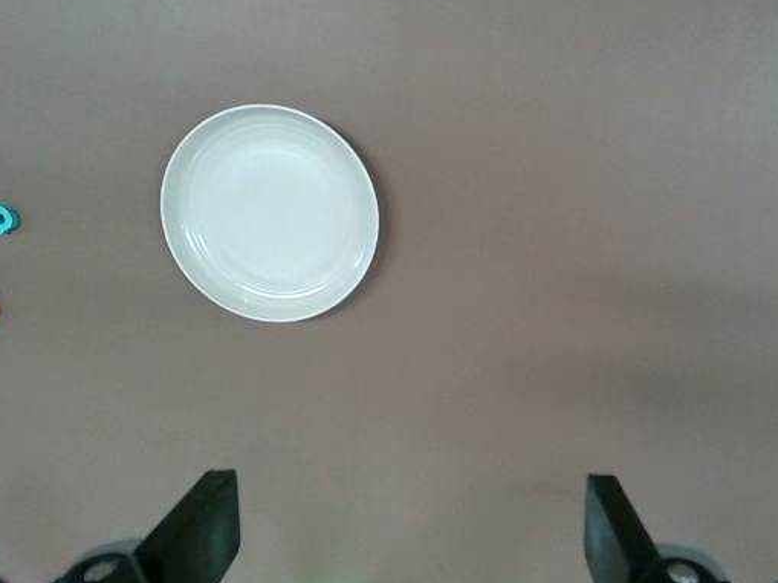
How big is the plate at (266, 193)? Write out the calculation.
Actual size ≈ 19.9 cm
Edge pixels: (189, 133), (349, 293)
Apparent size = √((349 − 189)² + (293 − 133)²) = 226 px
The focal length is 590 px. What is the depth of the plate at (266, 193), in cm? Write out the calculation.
Depth = focal length × actual size ÷ apparent size = 590 × 19.9 ÷ 226 = 52.0 cm
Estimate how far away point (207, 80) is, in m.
0.525
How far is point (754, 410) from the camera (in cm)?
59.6
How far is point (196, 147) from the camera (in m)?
0.524
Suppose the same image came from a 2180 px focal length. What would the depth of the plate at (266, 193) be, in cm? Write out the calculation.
Depth = focal length × actual size ÷ apparent size = 2180 × 19.9 ÷ 226 = 192.0 cm
